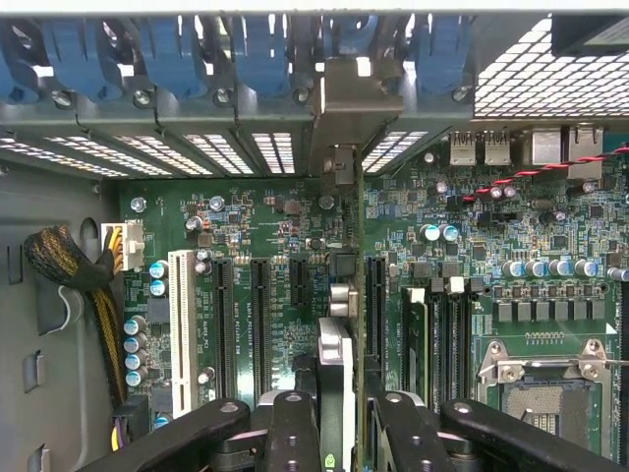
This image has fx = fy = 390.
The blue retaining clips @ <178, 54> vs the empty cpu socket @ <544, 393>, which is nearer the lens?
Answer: The blue retaining clips.
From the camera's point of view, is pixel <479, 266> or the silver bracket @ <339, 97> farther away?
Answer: Pixel <479, 266>.
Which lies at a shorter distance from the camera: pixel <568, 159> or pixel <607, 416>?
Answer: Pixel <568, 159>.
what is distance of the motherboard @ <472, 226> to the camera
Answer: 21.2 centimetres.
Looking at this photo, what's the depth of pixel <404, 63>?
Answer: 10.0 centimetres.
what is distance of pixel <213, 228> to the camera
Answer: 20.8 centimetres.
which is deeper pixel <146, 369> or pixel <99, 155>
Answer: Pixel <146, 369>.
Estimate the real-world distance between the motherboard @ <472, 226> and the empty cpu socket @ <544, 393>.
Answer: 10.2 centimetres.
